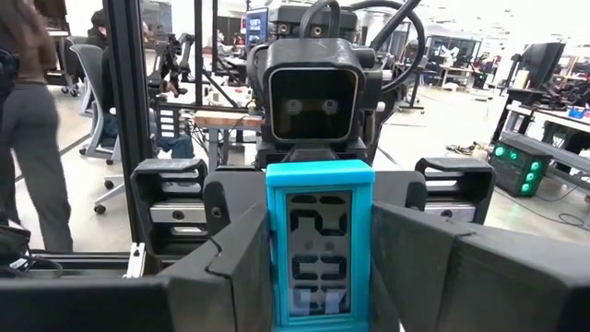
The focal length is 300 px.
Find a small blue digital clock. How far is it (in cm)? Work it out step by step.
Position in the image: (318, 190)
Edge pixels: (271, 246), (370, 246)
Size in pixels = 370 - 271 = 99 px
Physical size ≈ 3.1 cm
Depth = focal length · physical size / size in pixels = 300 · 3.1 / 99 = 9.4 cm
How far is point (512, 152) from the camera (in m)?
3.099
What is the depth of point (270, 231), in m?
0.092
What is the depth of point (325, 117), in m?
0.153
